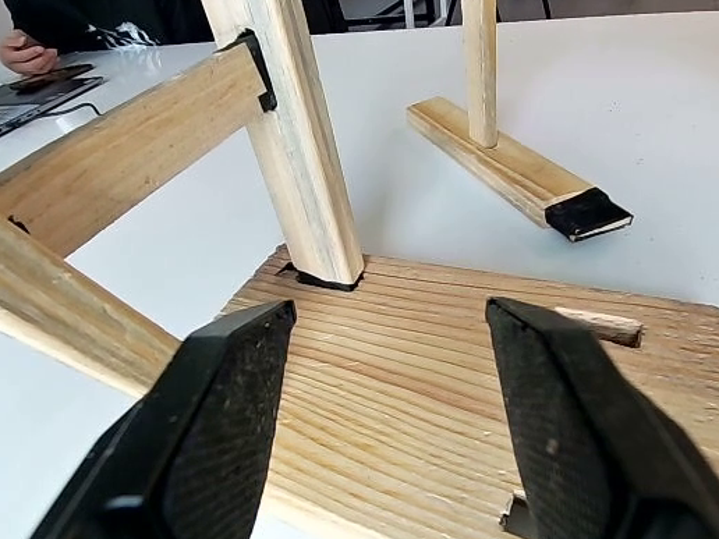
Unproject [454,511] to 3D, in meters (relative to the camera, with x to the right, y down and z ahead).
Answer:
(0.033, 0.084, 0.143)

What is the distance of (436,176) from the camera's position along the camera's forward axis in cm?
33.5

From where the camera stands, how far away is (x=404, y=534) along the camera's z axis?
5.56 inches

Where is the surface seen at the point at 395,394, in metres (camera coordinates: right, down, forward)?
(0.016, 0.055, 0.183)

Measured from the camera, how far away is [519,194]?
0.922 ft

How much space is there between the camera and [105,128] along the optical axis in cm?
12.8

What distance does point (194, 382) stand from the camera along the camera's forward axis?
64 millimetres

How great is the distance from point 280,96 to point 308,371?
0.403ft

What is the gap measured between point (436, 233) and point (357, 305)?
89 mm

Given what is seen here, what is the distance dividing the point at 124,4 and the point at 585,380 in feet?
3.525

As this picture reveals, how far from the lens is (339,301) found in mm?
235

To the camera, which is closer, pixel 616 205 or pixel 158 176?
pixel 158 176

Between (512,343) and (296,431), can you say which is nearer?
(512,343)

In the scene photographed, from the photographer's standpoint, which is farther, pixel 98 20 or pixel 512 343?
pixel 98 20

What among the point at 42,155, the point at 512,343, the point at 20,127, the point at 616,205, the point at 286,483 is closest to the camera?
the point at 512,343

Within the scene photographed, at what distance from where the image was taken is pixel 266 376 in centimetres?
8.6

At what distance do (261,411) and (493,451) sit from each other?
0.109m

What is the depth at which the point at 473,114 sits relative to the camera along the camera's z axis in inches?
12.50

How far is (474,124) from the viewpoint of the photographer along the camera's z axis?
12.67 inches

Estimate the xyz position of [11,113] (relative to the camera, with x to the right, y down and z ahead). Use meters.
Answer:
(-0.533, -0.239, 0.676)

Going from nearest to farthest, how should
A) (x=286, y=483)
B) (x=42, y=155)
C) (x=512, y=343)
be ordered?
1. (x=512, y=343)
2. (x=42, y=155)
3. (x=286, y=483)

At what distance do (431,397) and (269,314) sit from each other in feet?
0.363
